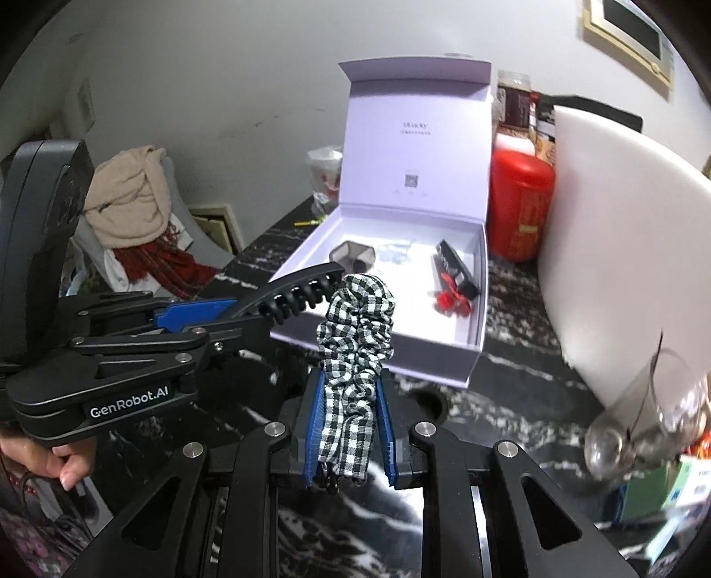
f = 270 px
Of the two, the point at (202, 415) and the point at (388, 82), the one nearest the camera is the point at (202, 415).
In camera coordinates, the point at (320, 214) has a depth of 48 cm.
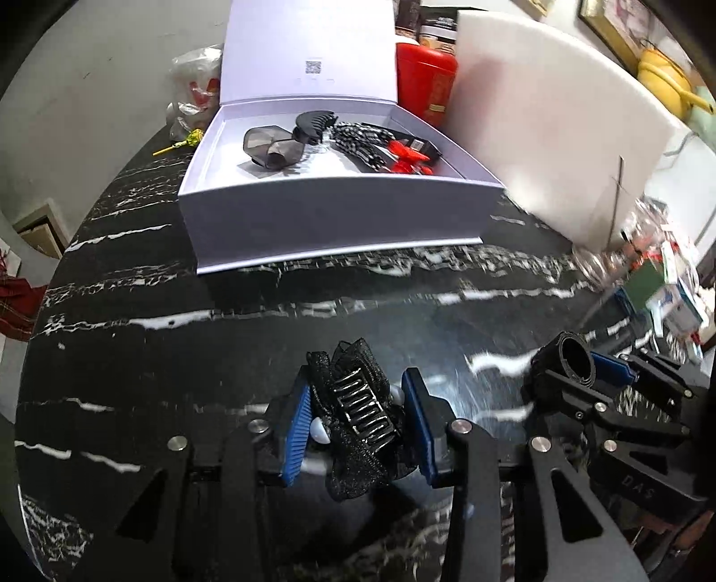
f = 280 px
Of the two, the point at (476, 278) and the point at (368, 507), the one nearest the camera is the point at (368, 507).
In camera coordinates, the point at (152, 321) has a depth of 13 cm.
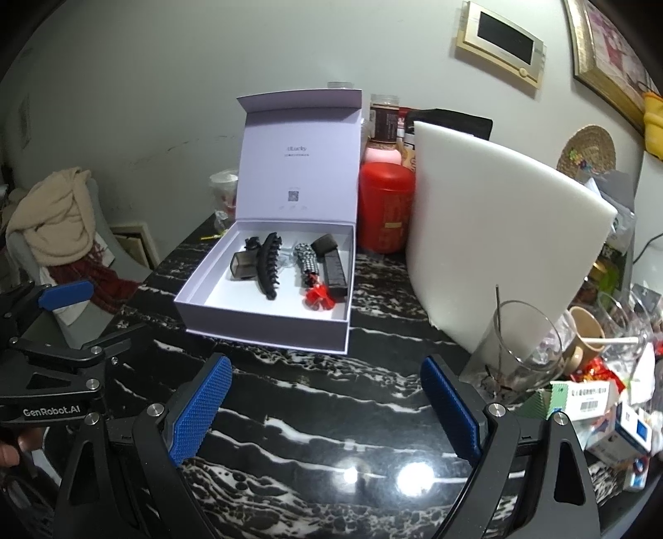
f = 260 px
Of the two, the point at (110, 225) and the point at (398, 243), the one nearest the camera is the point at (398, 243).
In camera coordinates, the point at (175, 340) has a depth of 31 cm.
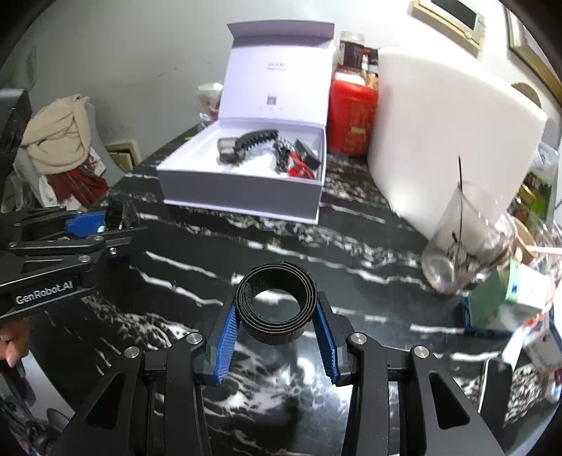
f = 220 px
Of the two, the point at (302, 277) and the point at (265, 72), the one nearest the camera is the point at (302, 277).
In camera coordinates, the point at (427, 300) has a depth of 19 cm.
